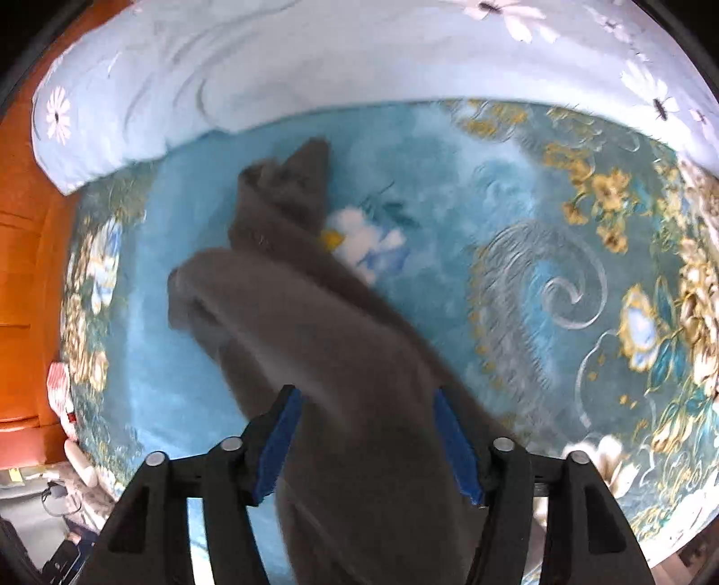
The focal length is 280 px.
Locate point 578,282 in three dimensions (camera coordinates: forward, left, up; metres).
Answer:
(0.188, -0.191, 0.026)

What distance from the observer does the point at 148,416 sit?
0.959 feet

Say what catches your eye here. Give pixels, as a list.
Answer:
- garment (315, 324)

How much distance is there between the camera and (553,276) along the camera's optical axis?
0.640ft

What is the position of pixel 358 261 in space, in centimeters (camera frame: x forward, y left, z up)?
(23.5, 0.3, 4.4)

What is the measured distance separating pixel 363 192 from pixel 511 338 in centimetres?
18.2

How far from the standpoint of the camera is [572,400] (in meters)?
0.183

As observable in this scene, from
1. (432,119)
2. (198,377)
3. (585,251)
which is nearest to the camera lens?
(585,251)

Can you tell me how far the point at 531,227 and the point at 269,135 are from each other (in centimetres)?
30.1

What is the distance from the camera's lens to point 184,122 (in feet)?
0.908

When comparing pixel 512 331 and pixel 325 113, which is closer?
pixel 512 331

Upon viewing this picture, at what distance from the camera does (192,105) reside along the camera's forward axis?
0.254m

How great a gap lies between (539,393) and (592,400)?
0.062m

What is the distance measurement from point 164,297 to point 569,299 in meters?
0.449

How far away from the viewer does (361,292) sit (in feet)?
0.739

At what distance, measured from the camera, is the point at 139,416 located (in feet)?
0.983

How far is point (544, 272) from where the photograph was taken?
0.647 feet

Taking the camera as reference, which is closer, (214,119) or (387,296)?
(387,296)
